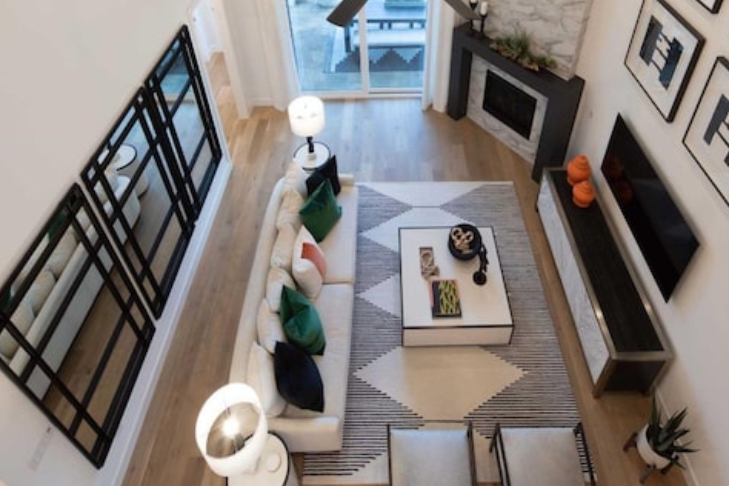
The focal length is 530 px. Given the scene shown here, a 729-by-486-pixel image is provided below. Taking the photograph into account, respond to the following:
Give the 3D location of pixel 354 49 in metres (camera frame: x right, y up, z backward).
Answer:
(-0.13, 2.70, -7.28)

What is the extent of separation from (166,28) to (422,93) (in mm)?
3491

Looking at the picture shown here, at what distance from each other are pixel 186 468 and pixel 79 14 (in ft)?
10.0

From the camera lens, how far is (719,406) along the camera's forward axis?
3143 mm

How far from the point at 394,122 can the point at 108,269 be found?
4.02 meters

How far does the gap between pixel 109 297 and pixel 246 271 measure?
1425mm

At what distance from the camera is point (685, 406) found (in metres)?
3.49

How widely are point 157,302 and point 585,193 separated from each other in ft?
12.5

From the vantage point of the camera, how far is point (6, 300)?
9.02 feet

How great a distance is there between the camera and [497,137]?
248 inches

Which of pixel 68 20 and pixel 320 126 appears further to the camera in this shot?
pixel 320 126

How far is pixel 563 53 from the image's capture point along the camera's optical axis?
5.11 metres

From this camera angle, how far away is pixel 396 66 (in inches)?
284

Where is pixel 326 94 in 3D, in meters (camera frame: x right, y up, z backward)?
(-0.50, 2.03, -7.15)

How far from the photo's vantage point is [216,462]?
9.37ft

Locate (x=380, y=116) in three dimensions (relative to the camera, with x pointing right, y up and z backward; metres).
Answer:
(0.22, 1.66, -6.82)

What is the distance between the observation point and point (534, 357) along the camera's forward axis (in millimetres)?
4227

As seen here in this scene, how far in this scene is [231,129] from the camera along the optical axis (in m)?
6.69

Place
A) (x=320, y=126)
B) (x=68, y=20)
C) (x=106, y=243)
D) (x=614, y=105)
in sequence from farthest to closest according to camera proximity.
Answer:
(x=320, y=126), (x=614, y=105), (x=106, y=243), (x=68, y=20)

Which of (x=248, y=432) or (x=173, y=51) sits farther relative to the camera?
(x=173, y=51)

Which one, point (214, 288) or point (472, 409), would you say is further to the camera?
point (214, 288)

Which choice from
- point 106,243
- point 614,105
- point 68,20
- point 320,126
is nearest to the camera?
point 68,20

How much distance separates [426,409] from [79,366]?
2396mm
